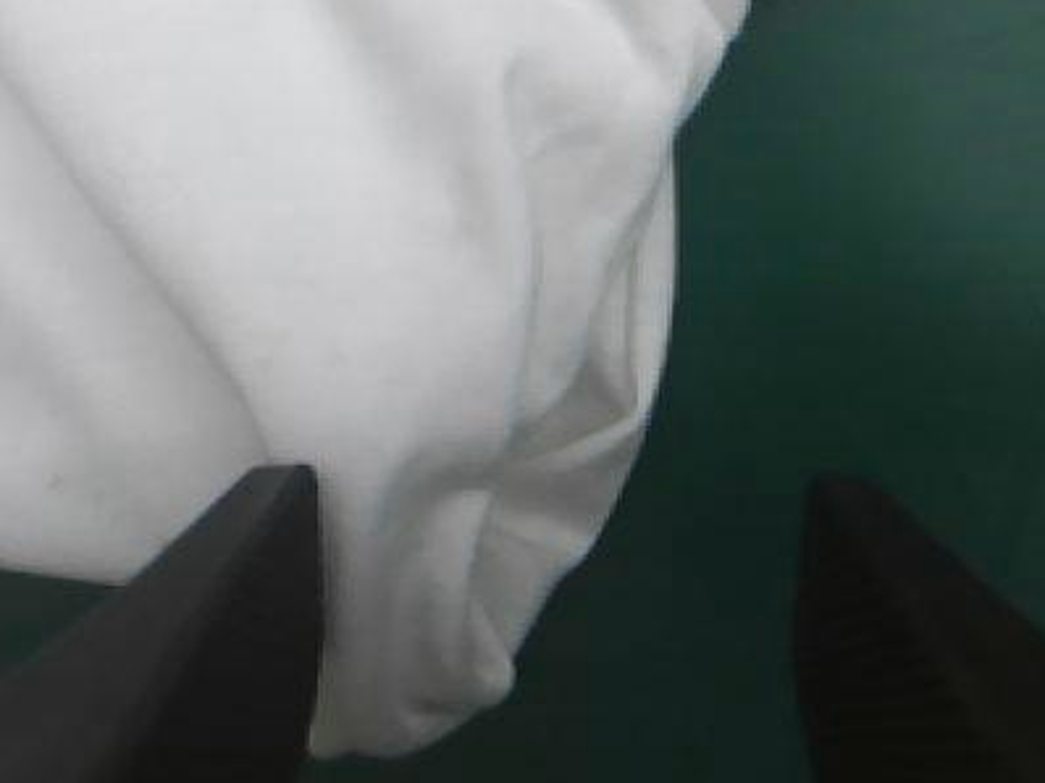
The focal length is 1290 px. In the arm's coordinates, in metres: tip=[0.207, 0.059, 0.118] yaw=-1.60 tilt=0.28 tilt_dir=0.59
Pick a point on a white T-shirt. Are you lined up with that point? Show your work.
White T-shirt: pixel (216, 35)
Spot straight below the gripper: (589, 481)
Offset right in the image: about -0.038 m
Offset up in the image: about 0.049 m
Image right, in the arm's axes = (cos(yaw), sin(yaw)) = (cos(-1.60), sin(-1.60)) = (-0.029, -1.000)
Image up, in the arm's axes = (-sin(yaw), cos(yaw)) = (1.000, -0.029)
Move = offset right * image right + offset up * image up = -0.038 * (-0.029, -1.000) + 0.049 * (1.000, -0.029) = (0.050, 0.037) m
Target = tip + move = (0.207, 0.059) + (0.050, 0.037) = (0.257, 0.096) m
Length of the move = sqrt(0.050^2 + 0.037^2) = 0.062 m
Lined up (within 0.02 m)? 0.062 >= 0.02, so no
